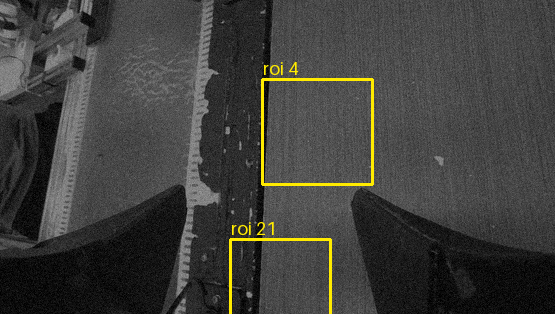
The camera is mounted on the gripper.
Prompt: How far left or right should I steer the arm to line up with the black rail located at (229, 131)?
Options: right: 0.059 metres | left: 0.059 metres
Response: left: 0.059 metres

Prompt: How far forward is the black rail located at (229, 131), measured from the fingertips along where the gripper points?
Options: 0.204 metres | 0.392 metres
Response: 0.204 metres

